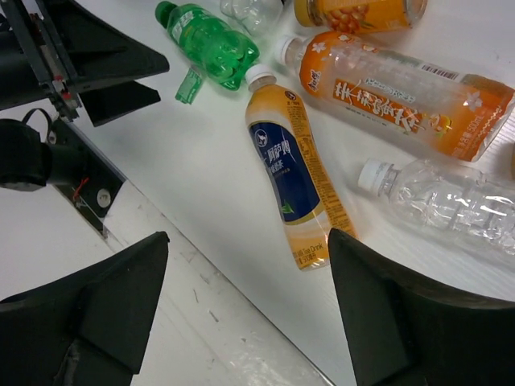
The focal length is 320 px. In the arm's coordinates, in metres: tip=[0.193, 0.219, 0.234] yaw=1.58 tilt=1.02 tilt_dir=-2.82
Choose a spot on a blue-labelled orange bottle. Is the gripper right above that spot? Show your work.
Blue-labelled orange bottle: at (290, 173)
Spot straight below the gripper: (344, 224)
Gap right in the picture ~ -0.036 m
Gap up in the picture ~ 0.050 m
Picture right, in the arm's axes = (cos(yaw), sin(yaw)) = (cos(1.58), sin(1.58)) = (-0.009, 1.000)
Picture up, in the arm's axes = (-sin(yaw), cos(yaw)) = (-1.000, -0.009)
Move = gap right * picture right + gap up * picture up = -0.036 * (-0.009, 1.000) + 0.050 * (-1.000, -0.009) = (-0.050, -0.036) m
Target = tip + move = (0.193, 0.219) + (-0.050, -0.036) = (0.143, 0.183) m
Distance to move = sqrt((-0.050)**2 + (-0.036)**2) = 0.062 m
Lined up (within 0.02 m)? 0.062 >= 0.02, so no
